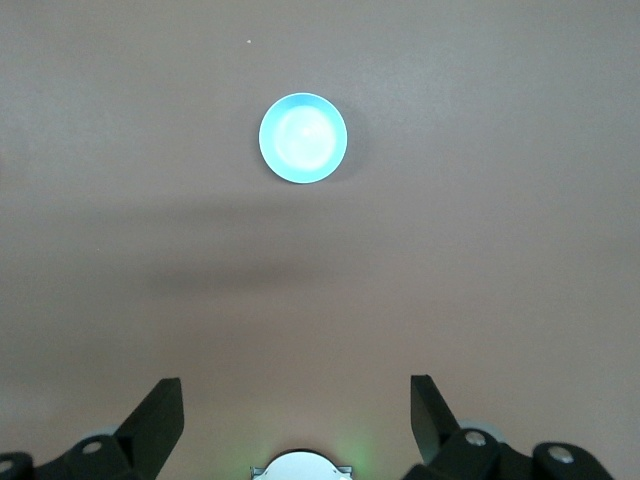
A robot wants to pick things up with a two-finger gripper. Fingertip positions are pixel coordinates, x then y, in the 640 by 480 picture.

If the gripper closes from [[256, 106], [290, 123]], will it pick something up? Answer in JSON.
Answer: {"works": true}

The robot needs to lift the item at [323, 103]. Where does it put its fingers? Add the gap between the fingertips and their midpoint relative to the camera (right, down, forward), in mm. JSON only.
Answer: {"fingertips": [[252, 122], [284, 133]], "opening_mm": 49, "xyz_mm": [-78, -165, 560]}

